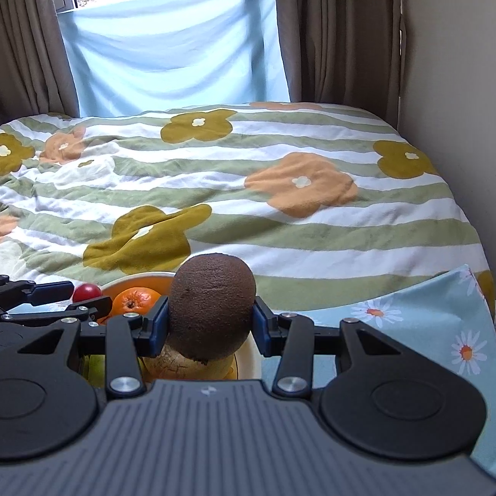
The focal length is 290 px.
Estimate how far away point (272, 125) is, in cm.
90.3
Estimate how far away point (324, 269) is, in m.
0.504
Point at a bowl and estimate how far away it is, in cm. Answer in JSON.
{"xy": [247, 357], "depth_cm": 21.4}
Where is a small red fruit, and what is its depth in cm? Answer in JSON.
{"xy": [86, 292], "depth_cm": 22.3}
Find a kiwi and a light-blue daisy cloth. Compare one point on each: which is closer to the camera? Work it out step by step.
Kiwi: pixel (211, 297), depth ≈ 12.1 cm
Light-blue daisy cloth: pixel (440, 317), depth ≈ 22.5 cm
Compare the depths: 12.1 < 22.5
Closer to the camera: kiwi
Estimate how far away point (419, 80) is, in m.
0.763
